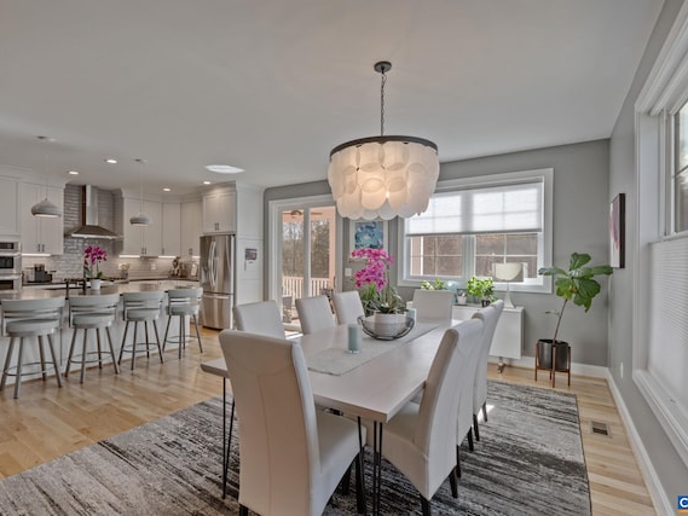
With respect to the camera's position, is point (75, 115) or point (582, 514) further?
point (75, 115)

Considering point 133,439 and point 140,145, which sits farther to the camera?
point 140,145

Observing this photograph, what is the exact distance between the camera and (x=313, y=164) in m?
5.14

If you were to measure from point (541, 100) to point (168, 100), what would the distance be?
3069 mm

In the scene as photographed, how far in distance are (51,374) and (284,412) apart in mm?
3811

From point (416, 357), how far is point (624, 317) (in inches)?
80.4

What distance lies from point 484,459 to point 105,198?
7.45m

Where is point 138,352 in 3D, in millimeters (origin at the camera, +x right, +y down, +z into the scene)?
(-2594, 1188, 4599)

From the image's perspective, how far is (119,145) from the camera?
4.20m

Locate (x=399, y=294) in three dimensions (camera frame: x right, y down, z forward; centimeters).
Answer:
(78, 51, 528)

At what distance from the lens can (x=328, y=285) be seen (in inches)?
246

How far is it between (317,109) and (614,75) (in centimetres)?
222

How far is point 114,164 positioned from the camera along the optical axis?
5087 mm

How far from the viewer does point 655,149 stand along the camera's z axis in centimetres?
242

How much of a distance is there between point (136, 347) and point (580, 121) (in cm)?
534

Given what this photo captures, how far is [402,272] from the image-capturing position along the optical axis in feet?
17.3

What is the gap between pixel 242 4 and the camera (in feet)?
6.23

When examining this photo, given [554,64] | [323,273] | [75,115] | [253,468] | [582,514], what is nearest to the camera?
[253,468]

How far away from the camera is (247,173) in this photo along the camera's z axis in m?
5.63

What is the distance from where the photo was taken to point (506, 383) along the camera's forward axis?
153 inches

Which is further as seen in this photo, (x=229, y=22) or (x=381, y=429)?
(x=229, y=22)

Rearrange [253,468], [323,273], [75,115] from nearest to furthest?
[253,468] → [75,115] → [323,273]

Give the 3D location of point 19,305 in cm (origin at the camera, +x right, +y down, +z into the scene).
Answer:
(-292, 42, 325)
